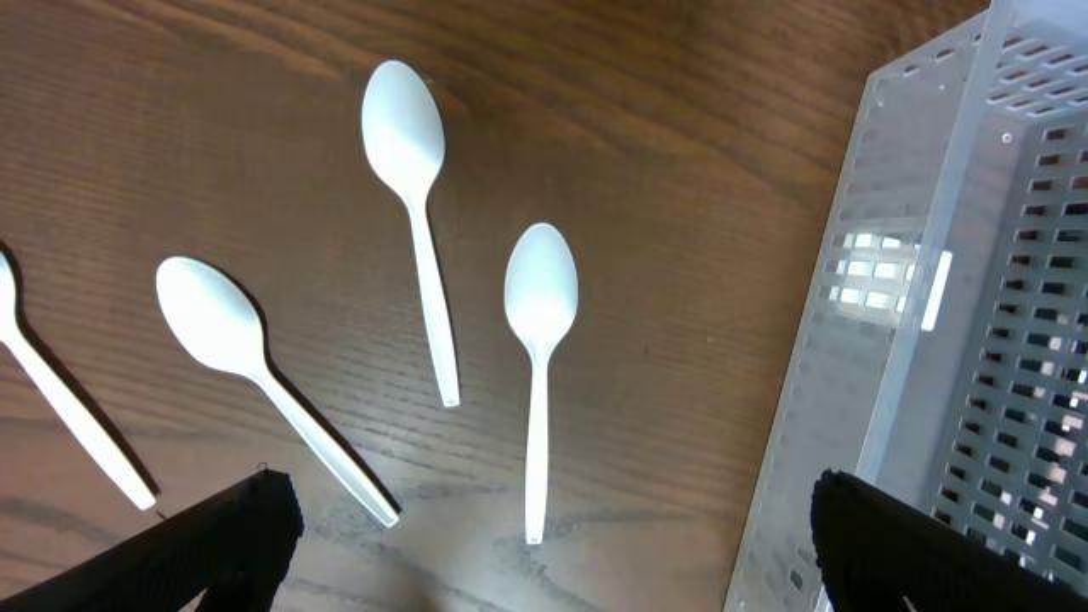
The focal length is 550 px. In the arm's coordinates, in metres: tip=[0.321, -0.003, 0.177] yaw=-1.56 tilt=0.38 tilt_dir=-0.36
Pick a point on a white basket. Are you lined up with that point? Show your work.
White basket: at (942, 410)
Where the gripper would land: (492, 335)
Error right in the picture ≈ 0.260 m
Error up in the picture ≈ -0.046 m
Picture right, in the arm's axes = (cos(yaw), sin(yaw)) = (cos(-1.56), sin(-1.56)) = (0.011, -1.000)
Picture up, in the arm's axes = (-sin(yaw), cos(yaw)) = (1.000, 0.011)
Move = error right × picture right + error up × picture up = 0.260 × (0.011, -1.000) + (-0.046) × (1.000, 0.011) = (-0.043, -0.261) m
New position = tip + move = (0.321, -0.003) + (-0.043, -0.261) = (0.278, -0.264) m
Length of the move = √((-0.043)² + (-0.261)²) = 0.265 m
Lined up (within 0.02 m)? 0.265 ≥ 0.02, so no
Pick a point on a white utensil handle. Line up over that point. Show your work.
White utensil handle: at (77, 417)
Where the gripper would land: (492, 335)
Error right in the picture ≈ -0.197 m
Error up in the picture ≈ -0.038 m
Picture right, in the arm's axes = (cos(yaw), sin(yaw)) = (cos(-1.56), sin(-1.56)) = (0.011, -1.000)
Picture up, in the arm's axes = (-sin(yaw), cos(yaw)) = (1.000, 0.011)
Move = error right × picture right + error up × picture up = -0.197 × (0.011, -1.000) + (-0.038) × (1.000, 0.011) = (-0.040, 0.197) m
New position = tip + move = (0.321, -0.003) + (-0.040, 0.197) = (0.281, 0.194) m
Length of the move = √((-0.040)² + 0.197²) = 0.201 m
Already lined up (within 0.02 m)? 0.201 ≥ 0.02, so no
